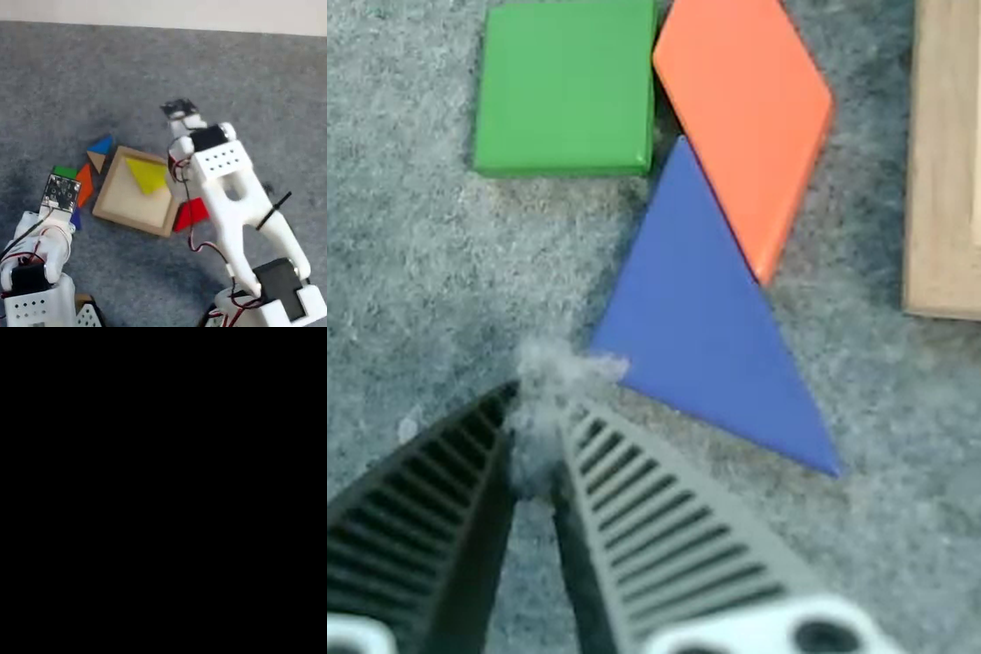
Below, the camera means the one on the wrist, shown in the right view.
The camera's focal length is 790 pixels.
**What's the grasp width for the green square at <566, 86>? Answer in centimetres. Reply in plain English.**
For the green square at <566, 86>, the width is 3.7 centimetres.

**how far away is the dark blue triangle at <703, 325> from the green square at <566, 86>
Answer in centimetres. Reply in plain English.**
The real-world distance between the green square at <566, 86> and the dark blue triangle at <703, 325> is approximately 5.5 centimetres.

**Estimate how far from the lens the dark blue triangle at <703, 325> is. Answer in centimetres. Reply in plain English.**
The distance between the lens and the dark blue triangle at <703, 325> is 13.8 centimetres.

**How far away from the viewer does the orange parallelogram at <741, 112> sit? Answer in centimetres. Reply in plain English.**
From where the picture was taken, the orange parallelogram at <741, 112> is about 14.3 centimetres away.

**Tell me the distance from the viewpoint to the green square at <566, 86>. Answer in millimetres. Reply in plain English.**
Looking through the camera, the green square at <566, 86> is about 156 millimetres away.

